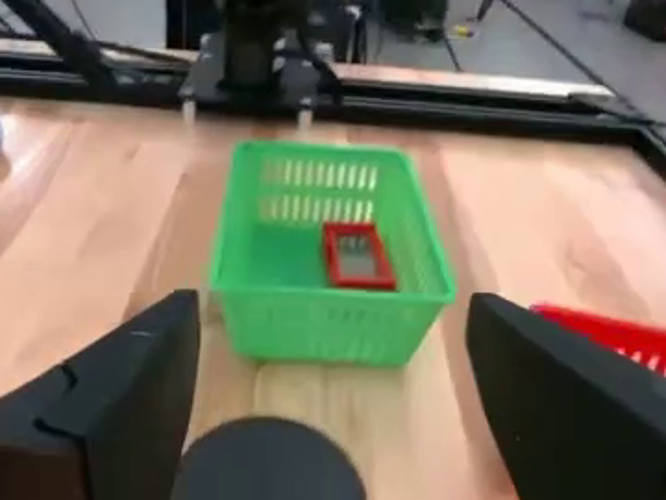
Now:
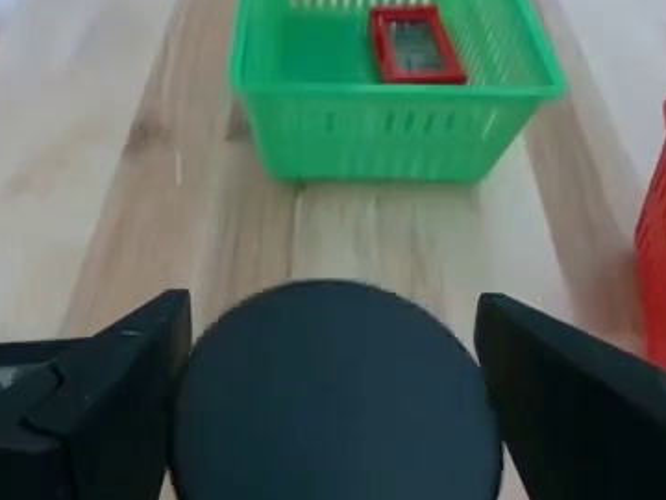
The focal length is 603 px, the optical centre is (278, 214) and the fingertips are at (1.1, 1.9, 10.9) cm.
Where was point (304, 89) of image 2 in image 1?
[266, 289]
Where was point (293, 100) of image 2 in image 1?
[257, 297]
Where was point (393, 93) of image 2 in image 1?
[331, 294]
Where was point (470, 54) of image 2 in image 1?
[398, 265]
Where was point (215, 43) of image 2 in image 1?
[198, 244]
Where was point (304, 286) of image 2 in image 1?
[264, 421]
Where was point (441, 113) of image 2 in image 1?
[369, 312]
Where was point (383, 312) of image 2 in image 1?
[324, 450]
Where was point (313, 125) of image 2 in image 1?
[273, 316]
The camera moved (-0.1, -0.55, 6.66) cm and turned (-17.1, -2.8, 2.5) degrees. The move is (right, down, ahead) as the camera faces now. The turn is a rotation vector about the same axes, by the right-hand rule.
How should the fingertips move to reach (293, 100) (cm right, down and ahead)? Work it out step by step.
In image 1: (257, 297)
Lens distortion: small
Without the rotation = (257, 297) rotated by (17.1, 2.8, -2.5) degrees = (286, 116)
Disparity in y = 116 - 100 = 16 px
Pixels from centre = 116 - 214 = -98 px
Depth = (focal length * move down - pixels from centre * move ahead) / disparity = (603 * (-0.55) - (-98) * 6.66) / 16 = (-331.65 - (-652.68)) / 16 = 321.03 / 16 = 20.1 cm
Right of the camera = (x - centre x) * depth / focal length = (293 - 278) * 20.1 / 603 = 0.5 cm
Down from the camera = (y - centre y) * depth / focal length = (100 - 214) * 20.1 / 603 = -3.8 cm
Offset = (right, down, depth) - fingertips = (0.5, -3.8, 20.1) - (1.1, 1.9, 10.9) = (-0.6, -5.7, 9.2) cm
Between the fingers? no
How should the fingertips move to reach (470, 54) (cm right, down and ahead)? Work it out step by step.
In image 1: (398, 265)
Lens distortion: small
Without the rotation = (398, 265) rotated by (17.1, 2.8, -2.5) degrees = (430, 76)
Disparity in x = 430 - 470 = -40 px
Pixels from centre = 430 - 278 = 152 px
Depth = (focal length * move right - pixels from centre * move ahead) / disparity = (603 * (-0.1) - 152 * 6.66) / (-40) = (-60.3 - 1012.32) / (-40) = -1072.62 / (-40) = 26.8 cm
Right of the camera = (x - centre x) * depth / focal length = (470 - 278) * 26.8 / 603 = 8.5 cm
Down from the camera = (y - centre y) * depth / focal length = (54 - 214) * 26.8 / 603 = -7.1 cm
Offset = (right, down, depth) - fingertips = (8.5, -7.1, 26.8) - (1.1, 1.9, 10.9) = (7.4, -9.0, 15.9) cm
Between the fingers? no
